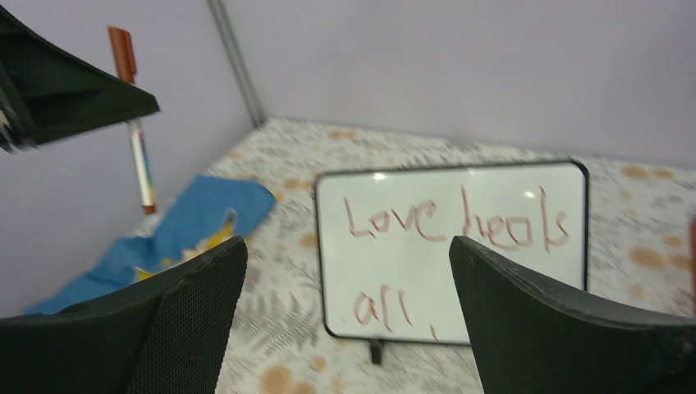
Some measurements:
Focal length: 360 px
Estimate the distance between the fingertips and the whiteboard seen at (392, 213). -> 26.7 cm
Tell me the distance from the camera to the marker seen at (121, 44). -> 25.8 cm
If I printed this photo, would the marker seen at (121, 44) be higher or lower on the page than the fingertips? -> Higher
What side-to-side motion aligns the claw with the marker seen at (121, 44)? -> Left by 16.8 cm
